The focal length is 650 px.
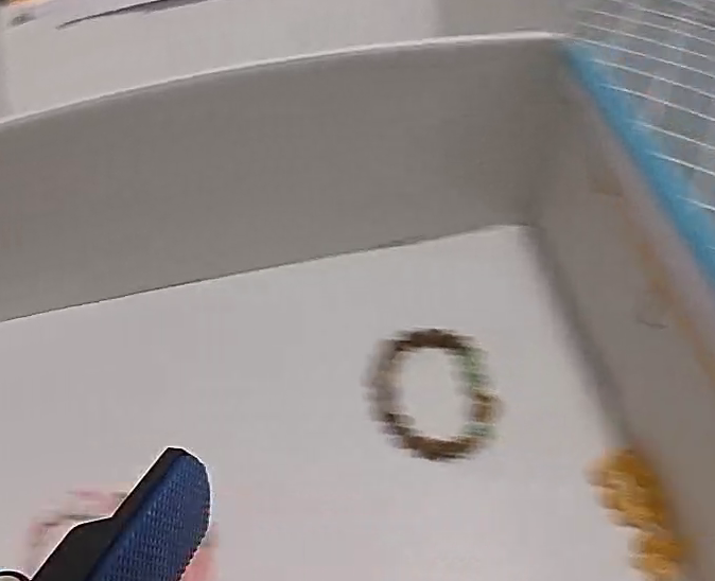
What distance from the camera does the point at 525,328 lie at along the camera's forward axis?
1.010 feet

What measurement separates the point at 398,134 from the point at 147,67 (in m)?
0.258

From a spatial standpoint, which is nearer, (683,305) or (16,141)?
(683,305)

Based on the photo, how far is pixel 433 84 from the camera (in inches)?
10.55

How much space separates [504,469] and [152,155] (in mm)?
202

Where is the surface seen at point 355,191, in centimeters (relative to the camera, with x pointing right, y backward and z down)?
(-0.1, -30.9, -4.7)

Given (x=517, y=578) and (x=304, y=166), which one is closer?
(x=517, y=578)

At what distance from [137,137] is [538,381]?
20.8 cm

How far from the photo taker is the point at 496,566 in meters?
0.241

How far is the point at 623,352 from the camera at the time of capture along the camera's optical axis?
26.1 cm

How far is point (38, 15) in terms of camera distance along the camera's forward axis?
16.81 inches

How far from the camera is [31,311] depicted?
0.326 m

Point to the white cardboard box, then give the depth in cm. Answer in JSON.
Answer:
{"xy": [220, 177], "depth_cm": 28.6}

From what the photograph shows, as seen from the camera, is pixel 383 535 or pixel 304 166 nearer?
pixel 383 535

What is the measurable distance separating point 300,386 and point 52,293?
0.472ft

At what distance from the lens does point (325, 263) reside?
339mm

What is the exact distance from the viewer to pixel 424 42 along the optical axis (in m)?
0.253

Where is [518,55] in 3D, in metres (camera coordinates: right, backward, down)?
(0.067, -0.261, -0.101)
